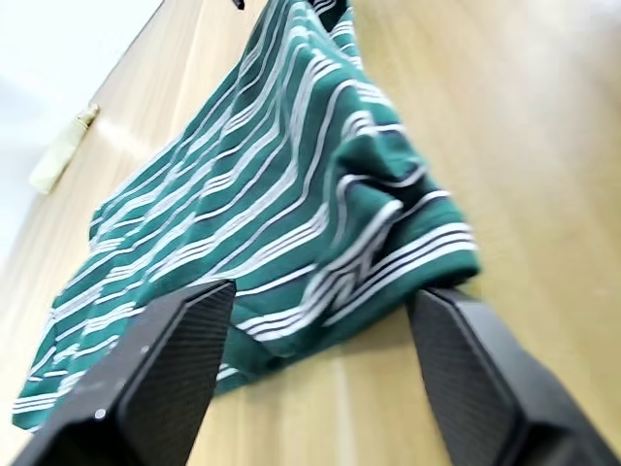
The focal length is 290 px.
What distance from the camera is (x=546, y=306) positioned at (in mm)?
84

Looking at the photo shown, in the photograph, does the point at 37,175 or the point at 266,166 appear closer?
the point at 266,166

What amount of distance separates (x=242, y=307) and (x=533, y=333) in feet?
0.346

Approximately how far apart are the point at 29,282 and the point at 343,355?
0.490 m

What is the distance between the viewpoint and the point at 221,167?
19.3cm

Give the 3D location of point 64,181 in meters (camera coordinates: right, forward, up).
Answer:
(-0.443, 0.519, 0.126)

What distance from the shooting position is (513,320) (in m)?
0.087

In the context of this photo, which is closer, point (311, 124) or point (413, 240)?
point (413, 240)

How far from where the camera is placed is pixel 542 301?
3.35 inches

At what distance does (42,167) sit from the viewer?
1.857 ft

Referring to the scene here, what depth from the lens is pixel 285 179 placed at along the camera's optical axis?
0.485 ft

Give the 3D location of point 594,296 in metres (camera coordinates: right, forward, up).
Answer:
(0.076, 0.079, -0.012)

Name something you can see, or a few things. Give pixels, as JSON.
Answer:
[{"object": "cloth", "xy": [388, 244]}]

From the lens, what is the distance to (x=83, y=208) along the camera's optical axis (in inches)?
14.94

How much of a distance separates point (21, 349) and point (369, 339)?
0.401 meters

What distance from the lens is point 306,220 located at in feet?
0.423

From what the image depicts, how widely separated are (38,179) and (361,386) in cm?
73.9
